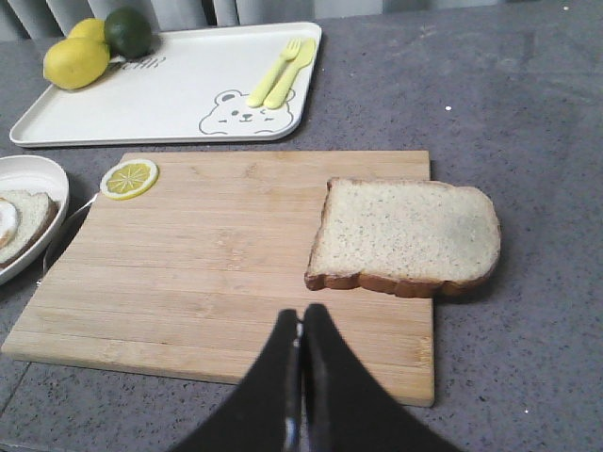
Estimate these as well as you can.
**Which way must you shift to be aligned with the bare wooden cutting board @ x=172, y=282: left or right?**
left

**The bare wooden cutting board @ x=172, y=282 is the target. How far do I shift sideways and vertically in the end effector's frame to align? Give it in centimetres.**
10.8 centimetres to the left, 11.5 centimetres down

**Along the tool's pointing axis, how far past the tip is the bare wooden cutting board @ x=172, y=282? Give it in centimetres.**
around 24.0 centimetres

